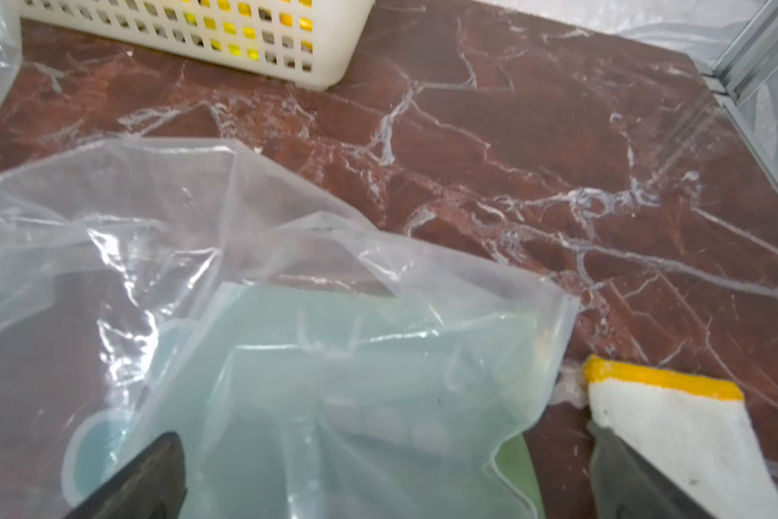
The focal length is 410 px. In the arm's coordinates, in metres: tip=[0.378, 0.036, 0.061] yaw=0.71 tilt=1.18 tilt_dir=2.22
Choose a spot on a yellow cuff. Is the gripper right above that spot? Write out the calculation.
Yellow cuff: pixel (666, 379)
Spot straight below the gripper: (363, 493)
Error right in the image ≈ 0.125 m
Error up in the image ≈ 0.041 m
Image right, in the arm's axes = (cos(yaw), sin(yaw)) = (cos(0.71), sin(0.71)) = (0.758, 0.652)
Image up, in the arm's axes = (-sin(yaw), cos(yaw)) = (-0.652, 0.758)
Move = error right × image right + error up × image up = 0.125 × (0.758, 0.652) + 0.041 × (-0.652, 0.758) = (0.068, 0.113) m
Goal = tip + move = (0.378, 0.036) + (0.068, 0.113) = (0.446, 0.149) m
Length of the move = √(0.068² + 0.113²) = 0.132 m
Lined up (within 0.02 m)? 0.132 ≥ 0.02, so no
